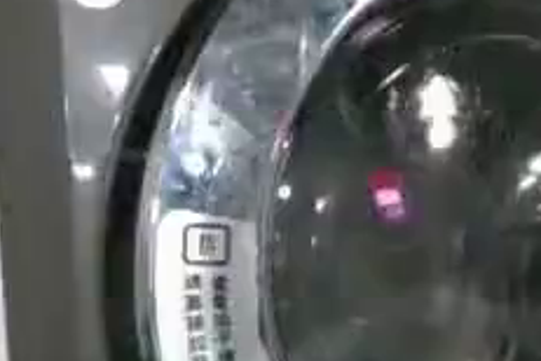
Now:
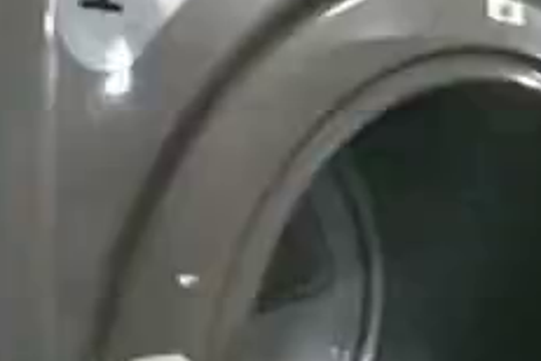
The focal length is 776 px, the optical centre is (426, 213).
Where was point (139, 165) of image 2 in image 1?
[135, 74]
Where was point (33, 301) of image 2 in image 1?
[63, 180]
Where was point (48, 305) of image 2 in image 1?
[73, 182]
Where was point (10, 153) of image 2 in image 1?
[40, 74]
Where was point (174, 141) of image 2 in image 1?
[162, 55]
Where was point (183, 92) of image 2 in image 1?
[167, 16]
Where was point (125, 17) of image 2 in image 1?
out of view
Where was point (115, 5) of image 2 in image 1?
out of view
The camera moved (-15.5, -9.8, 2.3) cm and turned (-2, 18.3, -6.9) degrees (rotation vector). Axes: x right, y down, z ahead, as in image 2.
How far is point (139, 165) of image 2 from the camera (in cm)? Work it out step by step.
Match in image 1: (135, 74)
Lens distortion: small
Corrected for the turn = (135, 74) rotated by (2, -18.3, 6.9) degrees = (-176, -43)
Parallax in x = -176 - 139 = -315 px
Pixels from centre = -176 - 426 = -602 px
Depth = (focal length × move right - pixels from centre × move ahead) / parallax = (776 × (-15.5) - (-602) × 2.3) / (-315) = (-12028 - (-1384.6)) / (-315) = -10643.4 / (-315) = 33.8 cm
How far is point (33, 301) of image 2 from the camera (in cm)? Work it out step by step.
Match in image 1: (63, 180)
Lens distortion: small
Corrected for the turn = (63, 180) rotated by (2, -18.3, 6.9) degrees = (-298, 69)
Parallax in x = -298 - 33 = -331 px
Pixels from centre = -298 - 426 = -724 px
Depth = (focal length × move right - pixels from centre × move ahead) / parallax = (776 × (-15.5) - (-724) × 2.3) / (-331) = (-12028 - (-1665.2)) / (-331) = -10362.8 / (-331) = 31.3 cm
